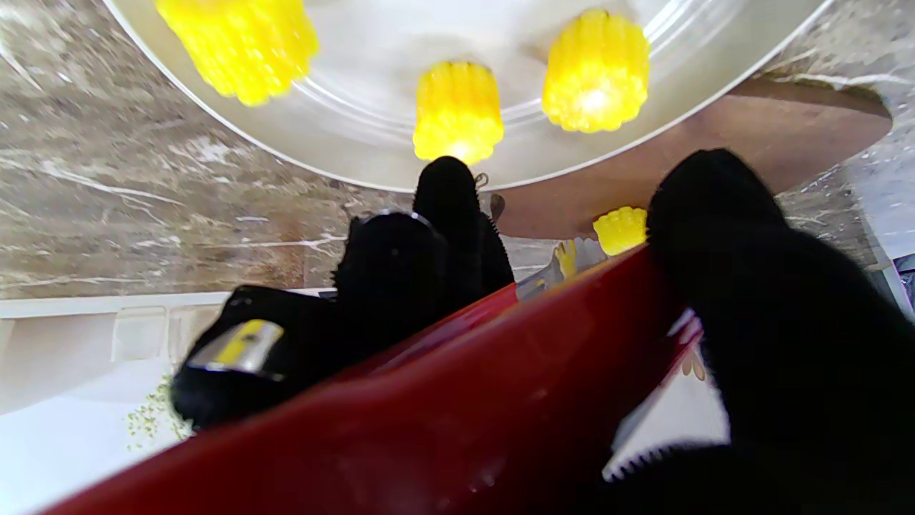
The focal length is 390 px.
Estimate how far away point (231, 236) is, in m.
0.365
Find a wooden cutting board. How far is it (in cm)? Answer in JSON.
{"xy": [795, 127], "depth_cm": 25.6}
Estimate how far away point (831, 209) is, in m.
0.430
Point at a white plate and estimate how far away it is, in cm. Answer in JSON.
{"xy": [334, 127], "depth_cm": 21.1}
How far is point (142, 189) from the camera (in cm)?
28.2
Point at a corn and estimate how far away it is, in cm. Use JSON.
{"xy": [595, 84], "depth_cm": 16.6}
